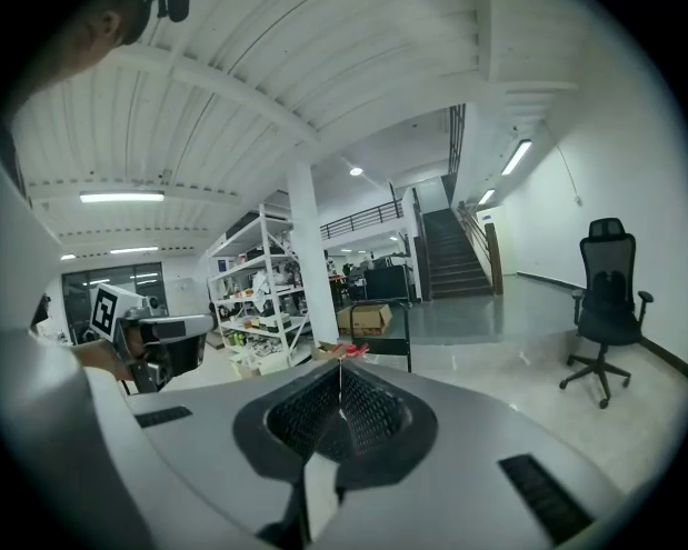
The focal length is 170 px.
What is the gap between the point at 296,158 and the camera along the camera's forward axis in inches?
76.39

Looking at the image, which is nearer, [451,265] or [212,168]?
[212,168]

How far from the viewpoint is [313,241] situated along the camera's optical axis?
201.6 cm

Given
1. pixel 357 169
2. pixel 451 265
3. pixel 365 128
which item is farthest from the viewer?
pixel 357 169

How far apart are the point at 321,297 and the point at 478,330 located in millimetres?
1804

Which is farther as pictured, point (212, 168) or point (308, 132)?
point (212, 168)

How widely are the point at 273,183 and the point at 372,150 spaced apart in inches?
200.29

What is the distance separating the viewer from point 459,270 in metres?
3.294

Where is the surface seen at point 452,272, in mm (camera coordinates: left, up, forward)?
(-2404, 58, 3357)

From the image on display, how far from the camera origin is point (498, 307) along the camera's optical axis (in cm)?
188.4

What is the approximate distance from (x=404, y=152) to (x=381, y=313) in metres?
6.876

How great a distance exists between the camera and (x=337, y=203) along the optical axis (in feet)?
28.223

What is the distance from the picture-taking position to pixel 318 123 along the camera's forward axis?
1.599m

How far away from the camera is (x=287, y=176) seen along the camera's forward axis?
204.4cm

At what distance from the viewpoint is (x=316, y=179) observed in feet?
22.668

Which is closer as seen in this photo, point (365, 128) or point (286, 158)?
point (365, 128)

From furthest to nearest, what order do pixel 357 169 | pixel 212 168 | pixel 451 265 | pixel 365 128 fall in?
pixel 357 169 → pixel 451 265 → pixel 212 168 → pixel 365 128

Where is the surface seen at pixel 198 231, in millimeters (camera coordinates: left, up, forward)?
(3841, 1172, 3572)

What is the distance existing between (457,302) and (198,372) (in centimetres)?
443.7

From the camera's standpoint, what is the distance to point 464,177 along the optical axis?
3153 mm

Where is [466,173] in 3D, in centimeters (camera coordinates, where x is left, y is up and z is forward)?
(-269.1, 224.3, 293.9)

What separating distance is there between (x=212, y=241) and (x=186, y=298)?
87.03 inches

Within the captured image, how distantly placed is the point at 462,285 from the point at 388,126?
120.15 inches
